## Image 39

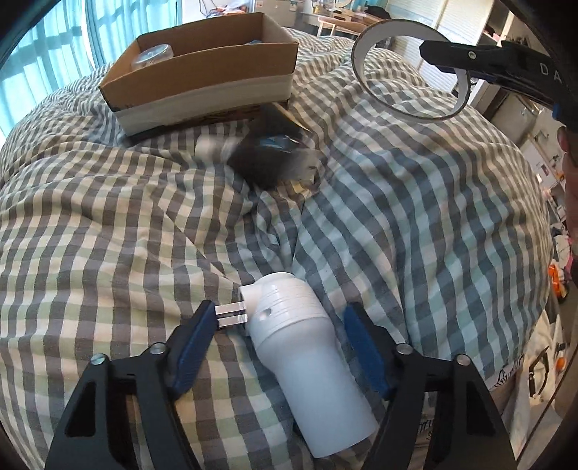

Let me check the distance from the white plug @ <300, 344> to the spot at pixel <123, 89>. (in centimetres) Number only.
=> 27
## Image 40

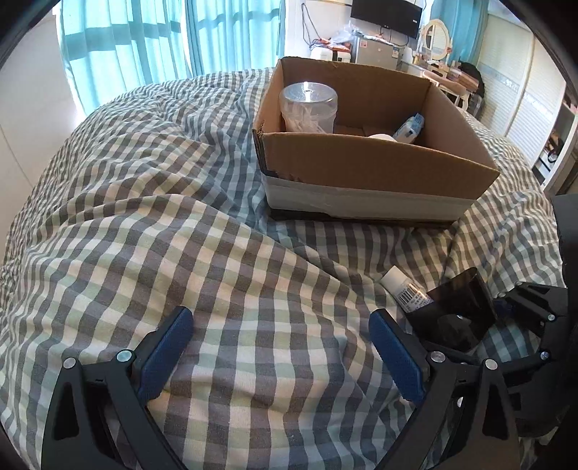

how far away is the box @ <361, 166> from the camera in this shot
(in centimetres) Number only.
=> 14
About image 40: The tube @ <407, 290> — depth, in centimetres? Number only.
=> 16
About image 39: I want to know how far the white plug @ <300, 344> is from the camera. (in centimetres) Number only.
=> 9
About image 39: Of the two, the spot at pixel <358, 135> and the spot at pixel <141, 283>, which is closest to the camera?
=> spot at pixel <141, 283>
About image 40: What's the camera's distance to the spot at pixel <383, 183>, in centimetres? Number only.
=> 16
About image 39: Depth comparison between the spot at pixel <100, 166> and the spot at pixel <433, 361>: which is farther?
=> spot at pixel <100, 166>
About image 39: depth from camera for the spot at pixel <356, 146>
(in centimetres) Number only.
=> 17
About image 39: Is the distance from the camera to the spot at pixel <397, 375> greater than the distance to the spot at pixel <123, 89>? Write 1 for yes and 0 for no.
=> 0
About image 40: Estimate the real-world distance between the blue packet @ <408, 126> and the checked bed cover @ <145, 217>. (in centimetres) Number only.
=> 29
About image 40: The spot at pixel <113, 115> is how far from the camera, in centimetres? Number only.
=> 24
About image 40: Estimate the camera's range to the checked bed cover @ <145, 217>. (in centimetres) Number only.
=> 13
